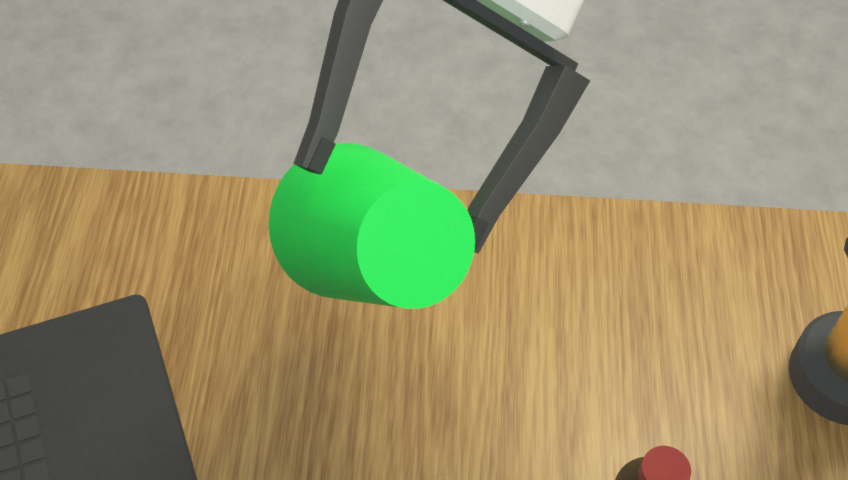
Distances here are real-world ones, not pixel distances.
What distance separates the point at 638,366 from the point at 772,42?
1.711 metres

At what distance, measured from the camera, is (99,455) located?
0.823 m

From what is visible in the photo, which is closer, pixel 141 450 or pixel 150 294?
pixel 141 450

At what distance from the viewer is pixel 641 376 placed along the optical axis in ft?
2.884

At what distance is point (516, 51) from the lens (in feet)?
7.827

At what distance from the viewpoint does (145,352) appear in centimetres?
87.2

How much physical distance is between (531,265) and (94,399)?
1.185ft

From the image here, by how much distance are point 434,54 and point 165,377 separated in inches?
63.42

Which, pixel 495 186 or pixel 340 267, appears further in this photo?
pixel 495 186

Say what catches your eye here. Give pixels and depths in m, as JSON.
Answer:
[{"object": "cup", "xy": [370, 231], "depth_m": 0.513}]

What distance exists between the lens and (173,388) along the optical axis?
0.868 meters

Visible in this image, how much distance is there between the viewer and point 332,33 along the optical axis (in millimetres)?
548

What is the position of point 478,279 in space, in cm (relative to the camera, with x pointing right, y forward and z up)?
(4.5, 92.9, -3.2)

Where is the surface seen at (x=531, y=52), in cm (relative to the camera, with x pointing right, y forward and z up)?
(5.6, 59.2, 9.8)

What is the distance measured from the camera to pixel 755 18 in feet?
8.042

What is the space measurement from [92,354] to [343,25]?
441mm

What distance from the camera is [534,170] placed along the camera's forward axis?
2203mm
